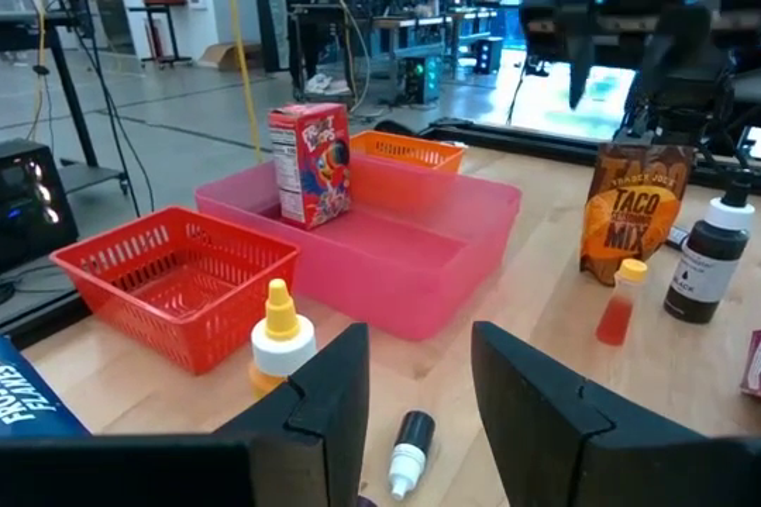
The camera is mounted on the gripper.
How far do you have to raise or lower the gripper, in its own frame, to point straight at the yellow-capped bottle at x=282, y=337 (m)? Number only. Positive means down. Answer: 0.040
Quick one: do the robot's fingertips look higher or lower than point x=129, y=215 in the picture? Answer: lower
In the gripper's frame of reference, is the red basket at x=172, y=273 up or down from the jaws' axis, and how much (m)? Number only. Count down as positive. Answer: 0.096
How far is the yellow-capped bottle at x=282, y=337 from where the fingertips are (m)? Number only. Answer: 0.094
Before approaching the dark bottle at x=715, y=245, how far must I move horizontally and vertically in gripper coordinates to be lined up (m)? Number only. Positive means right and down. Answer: [0.233, 0.047]
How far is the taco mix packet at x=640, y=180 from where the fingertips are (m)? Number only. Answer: 0.343
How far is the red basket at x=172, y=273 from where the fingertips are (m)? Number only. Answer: 0.352
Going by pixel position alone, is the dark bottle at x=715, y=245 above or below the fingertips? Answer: above
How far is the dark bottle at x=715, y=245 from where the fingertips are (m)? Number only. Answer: 0.320
